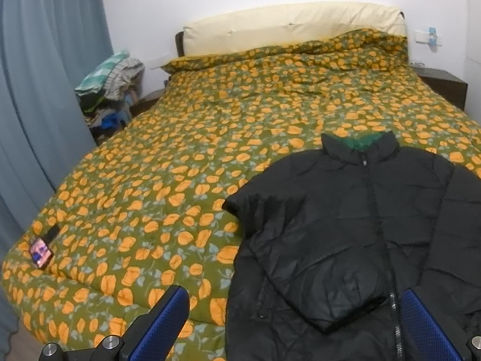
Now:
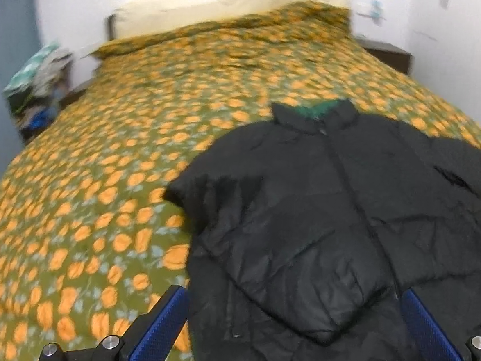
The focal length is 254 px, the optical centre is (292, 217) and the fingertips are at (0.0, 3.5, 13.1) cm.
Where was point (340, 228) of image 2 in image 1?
[357, 246]
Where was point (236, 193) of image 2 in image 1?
[280, 211]
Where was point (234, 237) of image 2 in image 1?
[274, 244]
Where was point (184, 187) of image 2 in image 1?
[239, 202]
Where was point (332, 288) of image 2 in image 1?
[337, 290]
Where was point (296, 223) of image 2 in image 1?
[324, 238]
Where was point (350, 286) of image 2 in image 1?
[352, 290]
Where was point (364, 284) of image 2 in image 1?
[363, 290]
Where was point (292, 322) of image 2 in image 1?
[302, 311]
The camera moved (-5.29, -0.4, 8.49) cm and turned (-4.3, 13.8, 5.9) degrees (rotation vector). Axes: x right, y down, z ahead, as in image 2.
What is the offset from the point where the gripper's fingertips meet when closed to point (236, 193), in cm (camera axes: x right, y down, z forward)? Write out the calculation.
In image 1: (280, 211)
Lens distortion: too large to triangulate
Depth by eye ≈ 36.1 cm
Right of the camera ≈ -8.2 cm
Down from the camera ≈ -3.5 cm
From the fingertips = (right, down, depth) − fingertips = (-8.2, -3.5, 36.1) − (0.0, 3.5, 13.1) = (-8.2, -7.0, 23.0) cm
Between the fingers? no
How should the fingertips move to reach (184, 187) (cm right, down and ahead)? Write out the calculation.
In image 1: (239, 202)
Lens distortion: too large to triangulate
Depth by eye ≈ 31.4 cm
Right of the camera ≈ -14.3 cm
Down from the camera ≈ -4.1 cm
From the fingertips = (right, down, depth) − fingertips = (-14.3, -4.1, 31.4) − (0.0, 3.5, 13.1) = (-14.3, -7.6, 18.3) cm
Between the fingers? no
